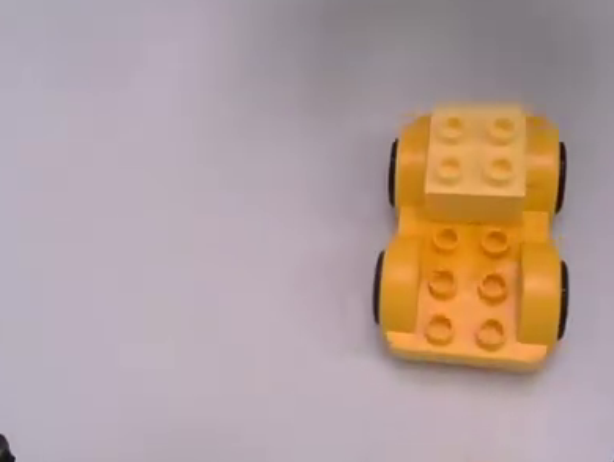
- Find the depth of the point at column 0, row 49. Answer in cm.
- 34.7 centimetres.
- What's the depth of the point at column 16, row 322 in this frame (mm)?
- 255 millimetres.
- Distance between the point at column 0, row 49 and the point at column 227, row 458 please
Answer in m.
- 0.268 metres.
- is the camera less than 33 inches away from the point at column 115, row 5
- Yes.
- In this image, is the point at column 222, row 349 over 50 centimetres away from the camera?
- No.
